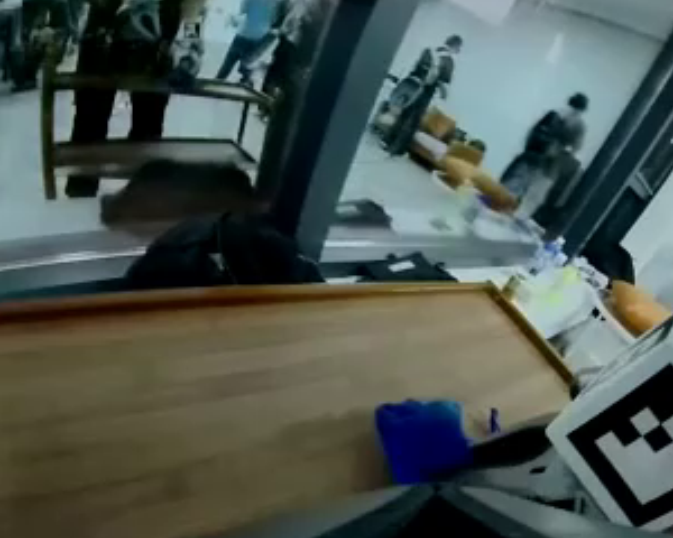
For this image, determine the depth of point (333, 458). (in mm) Roughly is fine. Number only.
215

Point (490, 422) is it farther from camera than point (355, 261)? True or false?
False

Could you estimate how far point (344, 270) is from the camera in mm? Roughly is fine. Number only.
883

What depth would a depth sensor at the camera report for point (344, 424) in mm? Roughly is fine. Number only.
239

What is the distance between the camera and point (312, 339) in mm? Roughly is fine. Number only.
298

depth from camera for point (169, 501)
(in mm) Roughly is fine. Number only.
168

